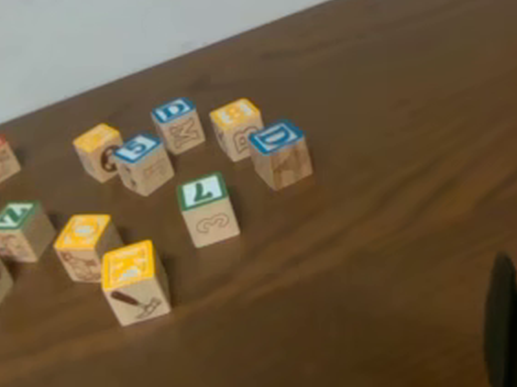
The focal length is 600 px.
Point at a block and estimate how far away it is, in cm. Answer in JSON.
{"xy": [134, 287], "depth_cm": 32.1}
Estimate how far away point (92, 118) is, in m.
0.570
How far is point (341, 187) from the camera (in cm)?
37.9
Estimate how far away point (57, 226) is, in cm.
43.8
